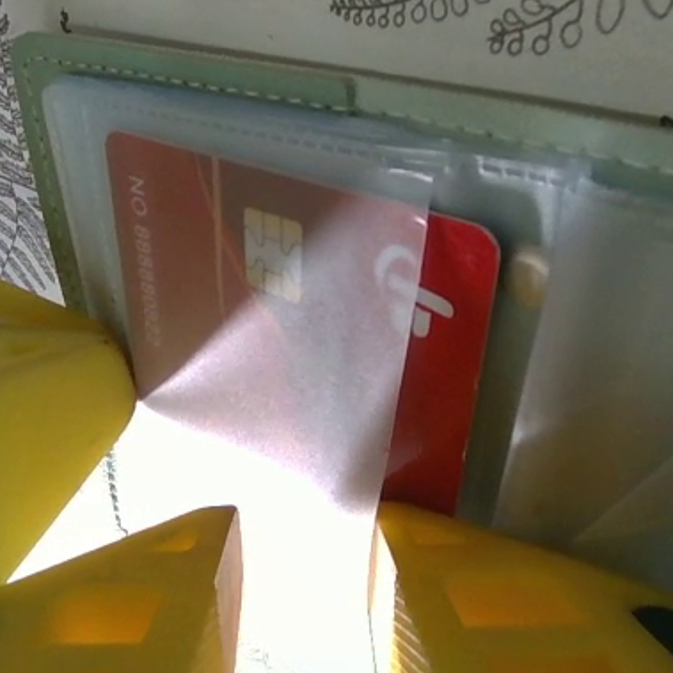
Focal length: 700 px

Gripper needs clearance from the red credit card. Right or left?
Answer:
left
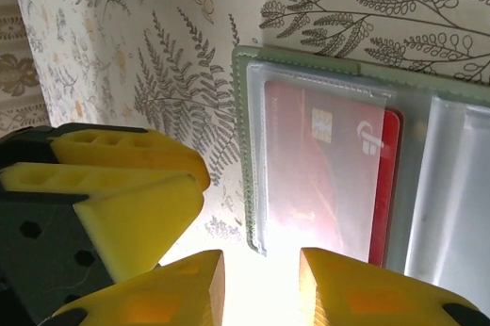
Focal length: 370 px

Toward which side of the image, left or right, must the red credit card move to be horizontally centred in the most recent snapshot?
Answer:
left
